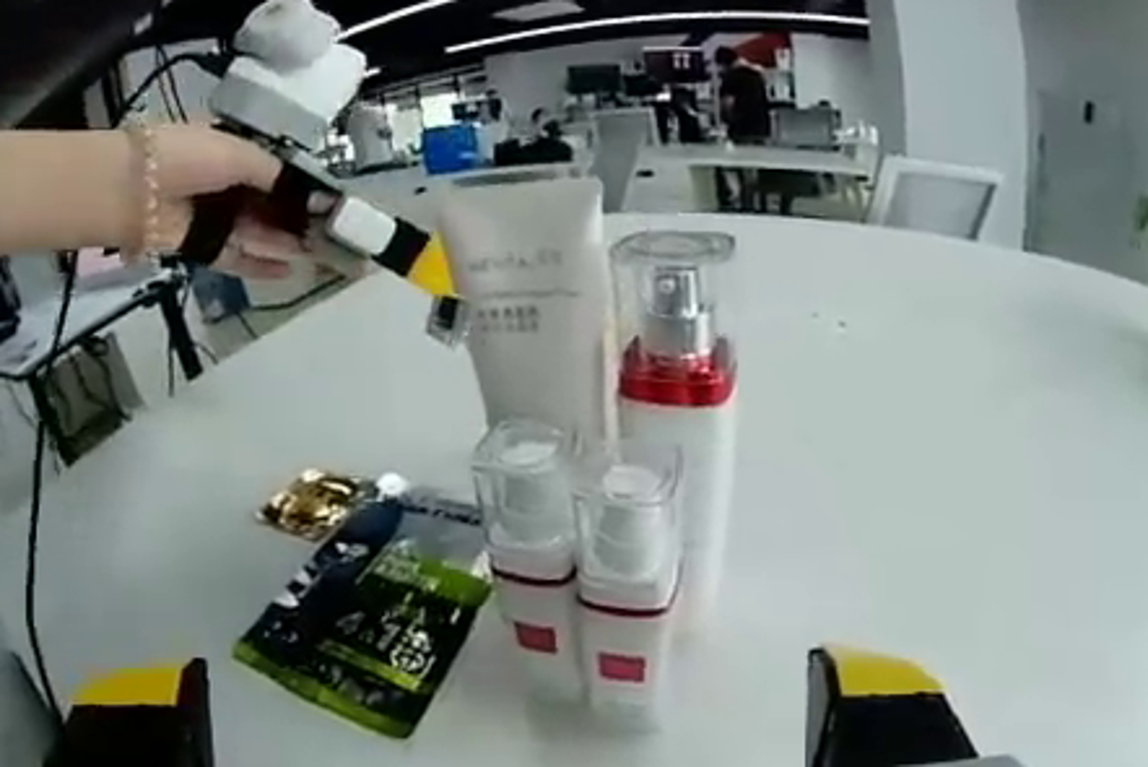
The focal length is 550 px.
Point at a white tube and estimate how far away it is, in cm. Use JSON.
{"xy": [523, 237], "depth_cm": 17.8}
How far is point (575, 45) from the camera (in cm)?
475.6
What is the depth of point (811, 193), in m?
2.704
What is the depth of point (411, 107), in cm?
498.9
